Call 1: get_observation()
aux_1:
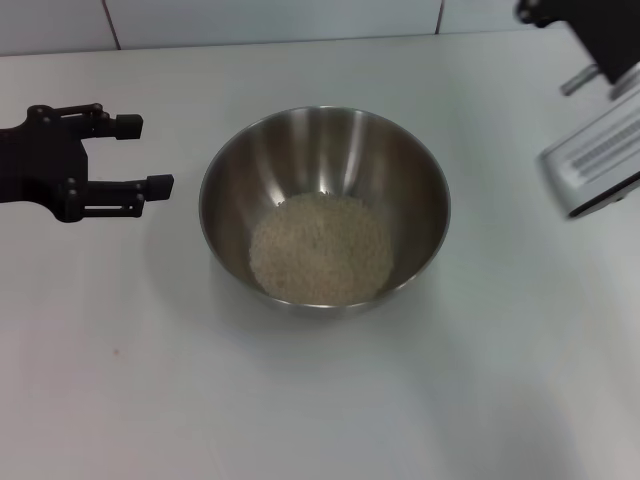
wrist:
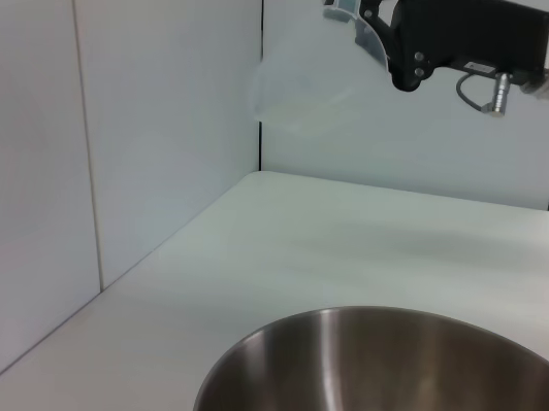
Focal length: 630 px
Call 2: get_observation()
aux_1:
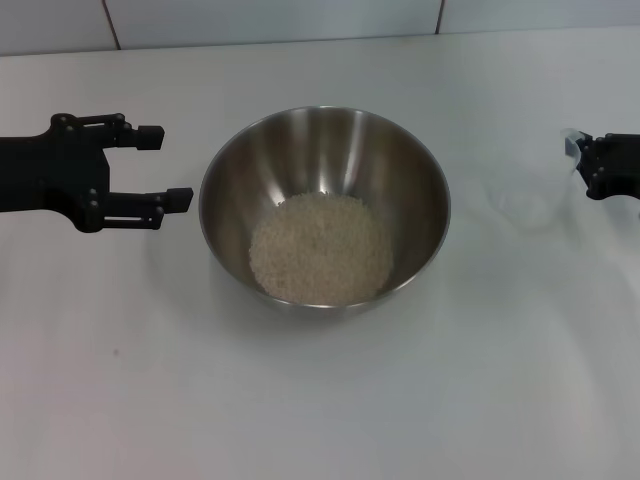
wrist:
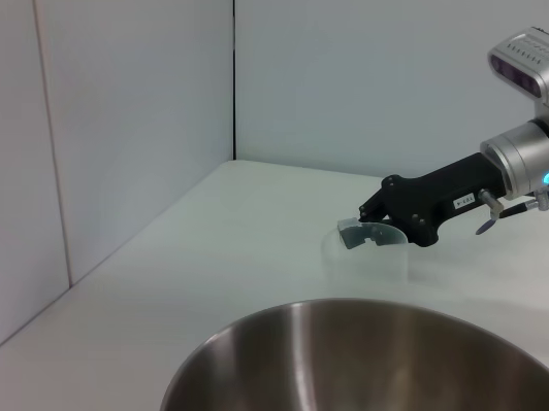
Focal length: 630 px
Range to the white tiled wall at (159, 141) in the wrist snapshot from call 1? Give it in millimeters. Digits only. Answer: 656
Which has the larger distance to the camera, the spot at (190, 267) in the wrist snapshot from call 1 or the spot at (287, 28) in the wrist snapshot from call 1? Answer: spot at (287, 28) in the wrist snapshot from call 1
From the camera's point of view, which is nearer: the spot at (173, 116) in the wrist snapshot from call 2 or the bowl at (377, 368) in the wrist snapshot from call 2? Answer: bowl at (377, 368) in the wrist snapshot from call 2
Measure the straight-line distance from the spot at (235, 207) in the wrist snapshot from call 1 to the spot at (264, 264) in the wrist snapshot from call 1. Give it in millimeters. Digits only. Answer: 156
